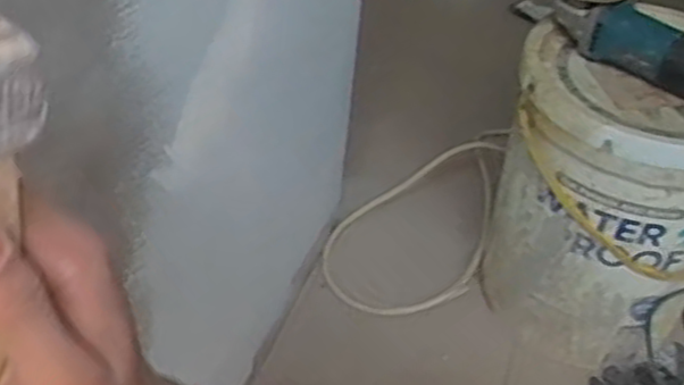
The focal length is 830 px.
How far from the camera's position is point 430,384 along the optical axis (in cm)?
105.9

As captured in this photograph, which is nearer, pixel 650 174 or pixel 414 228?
pixel 650 174

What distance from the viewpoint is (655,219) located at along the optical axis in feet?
2.88

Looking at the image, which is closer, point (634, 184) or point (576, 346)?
point (634, 184)

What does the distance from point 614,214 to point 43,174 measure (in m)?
0.62

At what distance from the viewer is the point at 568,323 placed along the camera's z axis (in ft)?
3.34

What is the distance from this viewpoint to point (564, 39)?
94.5cm

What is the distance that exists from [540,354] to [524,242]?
0.17m

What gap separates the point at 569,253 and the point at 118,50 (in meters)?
0.62

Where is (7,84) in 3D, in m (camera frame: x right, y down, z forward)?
(-0.092, -0.030, 0.230)

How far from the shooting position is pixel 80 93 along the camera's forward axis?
47.9 cm

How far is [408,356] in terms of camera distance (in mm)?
1075

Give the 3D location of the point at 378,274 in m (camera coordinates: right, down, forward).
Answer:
(0.060, 0.132, 1.341)

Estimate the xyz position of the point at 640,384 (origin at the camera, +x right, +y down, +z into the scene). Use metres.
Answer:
(0.367, 0.236, 1.016)

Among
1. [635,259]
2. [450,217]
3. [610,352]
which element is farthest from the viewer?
[450,217]

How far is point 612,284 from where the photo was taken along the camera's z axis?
95.3cm

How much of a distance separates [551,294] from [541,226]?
0.10m

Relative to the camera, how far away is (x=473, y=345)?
3.543 ft

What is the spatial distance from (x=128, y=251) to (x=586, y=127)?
0.49 meters

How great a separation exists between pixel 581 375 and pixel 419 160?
44.1 cm

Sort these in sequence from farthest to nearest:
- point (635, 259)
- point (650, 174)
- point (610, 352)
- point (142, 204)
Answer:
point (610, 352) > point (635, 259) > point (650, 174) > point (142, 204)

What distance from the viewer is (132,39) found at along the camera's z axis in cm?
51.0

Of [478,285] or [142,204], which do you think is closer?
[142,204]
